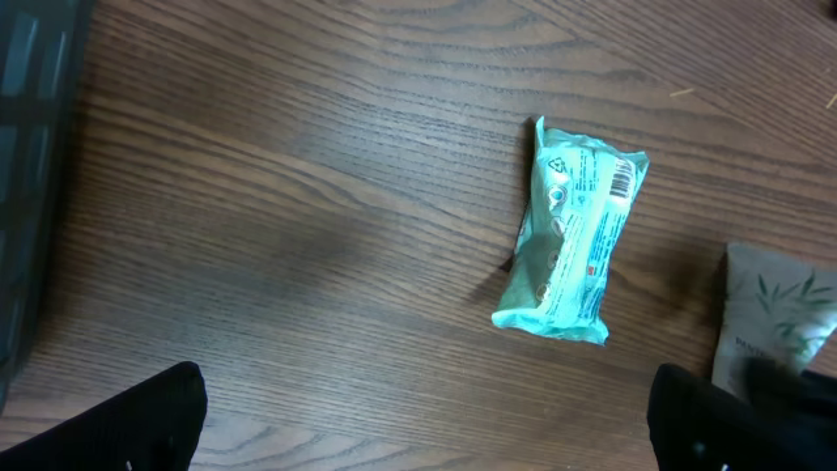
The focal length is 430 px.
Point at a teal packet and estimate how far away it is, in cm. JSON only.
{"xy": [589, 175], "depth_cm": 24.1}
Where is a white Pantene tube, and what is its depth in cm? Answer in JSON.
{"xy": [780, 313], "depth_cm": 26.9}
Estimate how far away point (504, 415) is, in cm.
29.9
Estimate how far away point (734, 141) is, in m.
0.294
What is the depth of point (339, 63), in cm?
22.4
